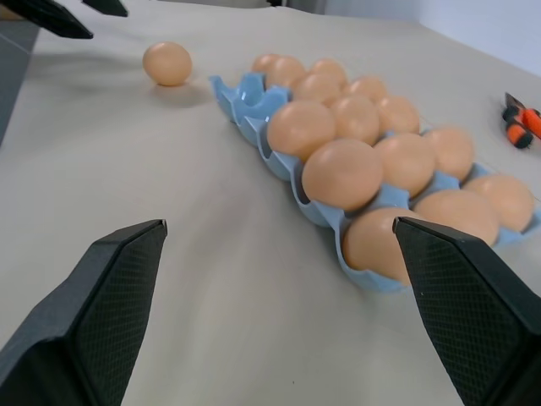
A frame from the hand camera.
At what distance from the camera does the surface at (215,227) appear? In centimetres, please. It's 20.4 cm away.
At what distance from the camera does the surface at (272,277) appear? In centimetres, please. It's 18.3 cm away.
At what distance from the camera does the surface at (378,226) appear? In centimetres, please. It's 16.5 cm away.
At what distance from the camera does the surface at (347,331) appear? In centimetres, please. It's 16.4 cm away.
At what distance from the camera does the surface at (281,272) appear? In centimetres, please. It's 18.6 cm away.
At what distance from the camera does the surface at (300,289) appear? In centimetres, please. It's 17.9 cm away.
